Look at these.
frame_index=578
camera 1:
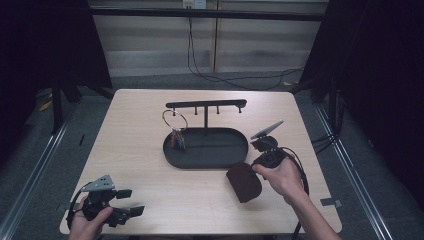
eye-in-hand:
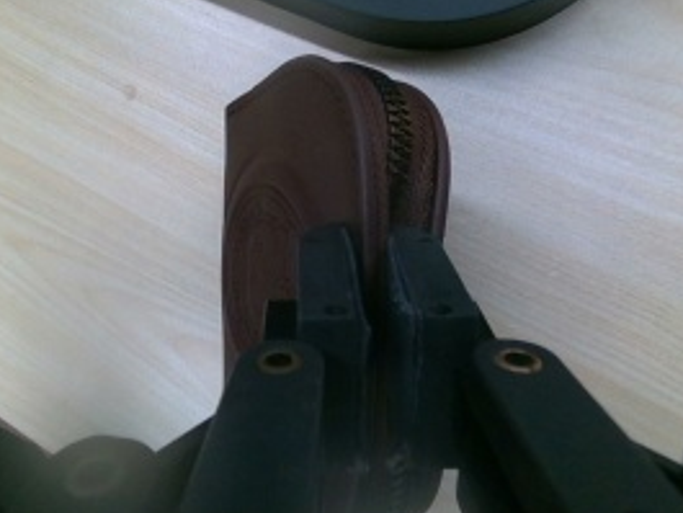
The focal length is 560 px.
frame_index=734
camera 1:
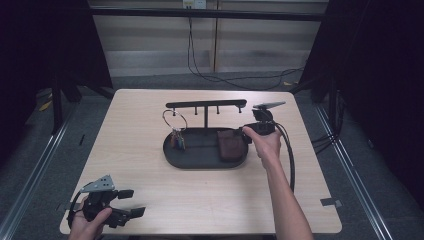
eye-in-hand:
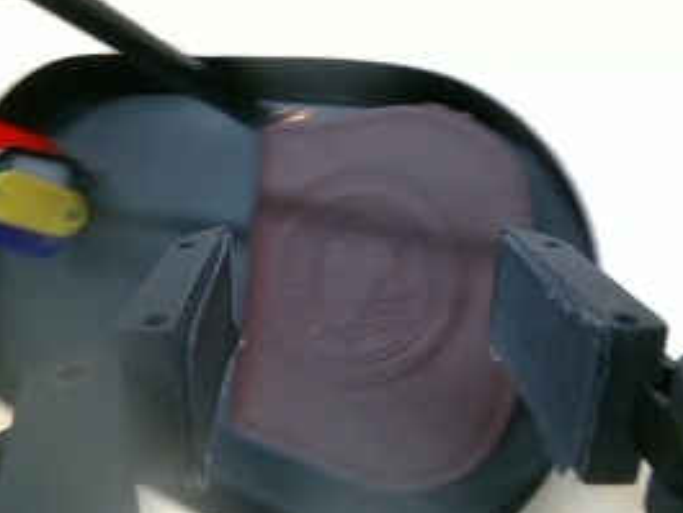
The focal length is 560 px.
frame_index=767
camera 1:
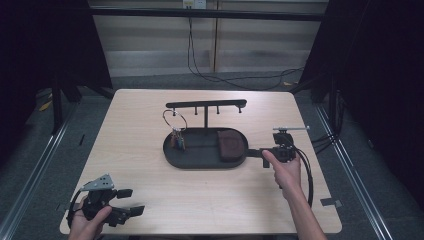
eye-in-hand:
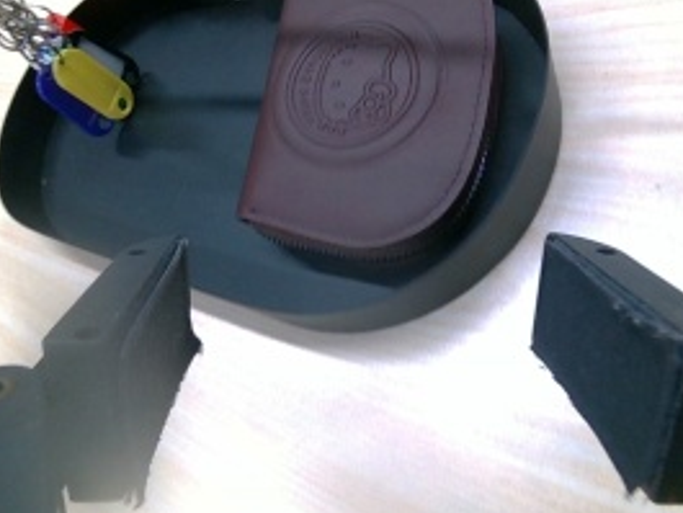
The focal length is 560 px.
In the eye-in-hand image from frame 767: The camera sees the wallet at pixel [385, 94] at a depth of 0.184 m.
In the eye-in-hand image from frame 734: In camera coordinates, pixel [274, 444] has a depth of 0.166 m.
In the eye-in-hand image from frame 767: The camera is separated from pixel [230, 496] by 0.199 m.
